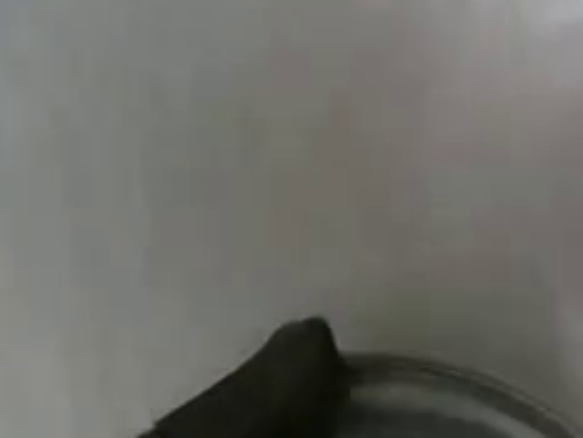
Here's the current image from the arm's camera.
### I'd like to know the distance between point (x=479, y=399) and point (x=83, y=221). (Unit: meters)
Estimated: 0.066 m.

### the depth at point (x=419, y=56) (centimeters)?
I'd say 11.7 cm.

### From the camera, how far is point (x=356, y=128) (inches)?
4.8 in, roughly.

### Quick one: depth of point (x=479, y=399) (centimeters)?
12.2 cm, roughly.

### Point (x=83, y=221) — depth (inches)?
5.1 in.

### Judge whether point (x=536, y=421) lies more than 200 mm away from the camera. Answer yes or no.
No

